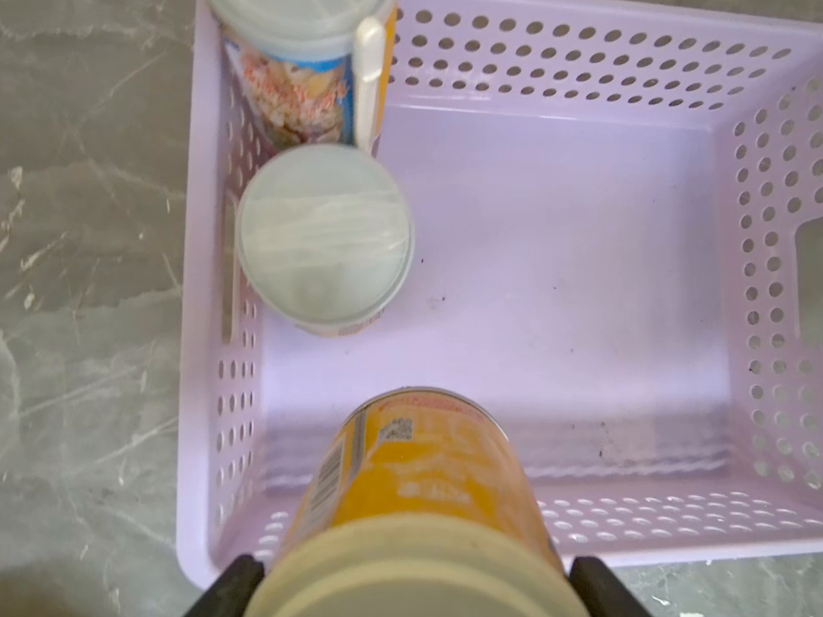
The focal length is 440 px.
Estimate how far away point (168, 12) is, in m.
0.271
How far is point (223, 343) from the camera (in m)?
0.211
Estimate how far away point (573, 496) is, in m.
0.267
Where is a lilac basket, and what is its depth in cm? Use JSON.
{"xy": [624, 154], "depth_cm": 30.2}
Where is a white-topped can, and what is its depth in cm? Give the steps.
Position in the image: (324, 221)
Endpoints: (250, 181), (399, 289)
Size in the image = sqrt((399 - 250)^2 + (289 - 181)^2) = 184 px
True size: about 7.4 cm
Distance from the camera = focal length * true size / size in the image = 440 * 7.4 / 184 = 17.7 cm
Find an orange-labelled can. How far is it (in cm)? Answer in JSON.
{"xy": [420, 455], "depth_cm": 9.2}
